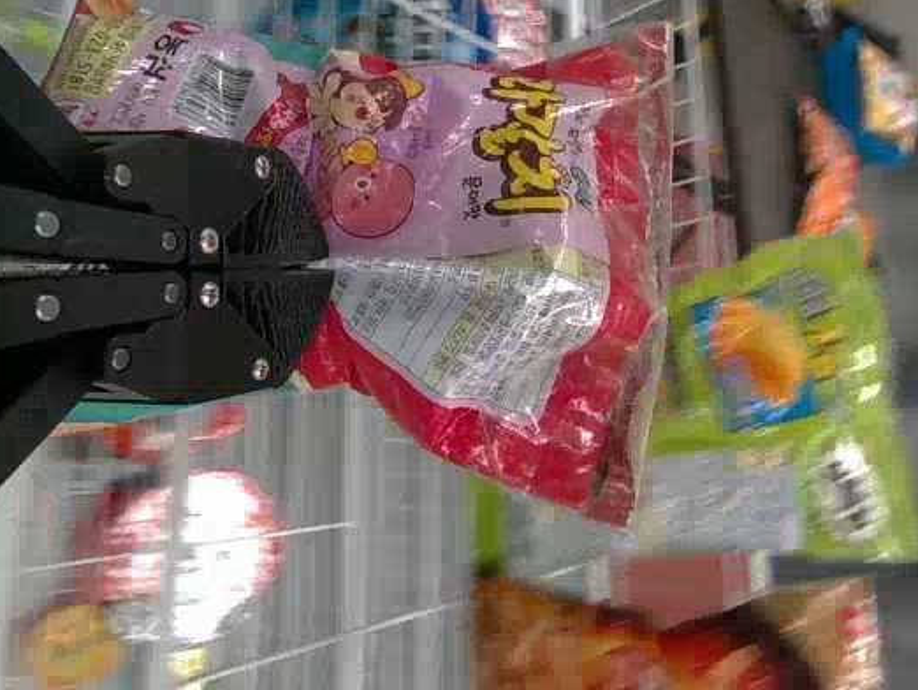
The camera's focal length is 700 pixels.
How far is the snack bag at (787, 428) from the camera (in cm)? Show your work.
Physical size ≈ 15.2 cm
Edge pixels: (787, 240), (787, 550)
Apparent size = 550 − 240 = 310 px
Distance = focal length × physical size / apparent size = 700 × 15.2 / 310 = 34.3 cm
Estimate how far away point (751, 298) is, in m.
0.35
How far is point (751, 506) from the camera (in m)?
0.33
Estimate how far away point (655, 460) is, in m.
0.34
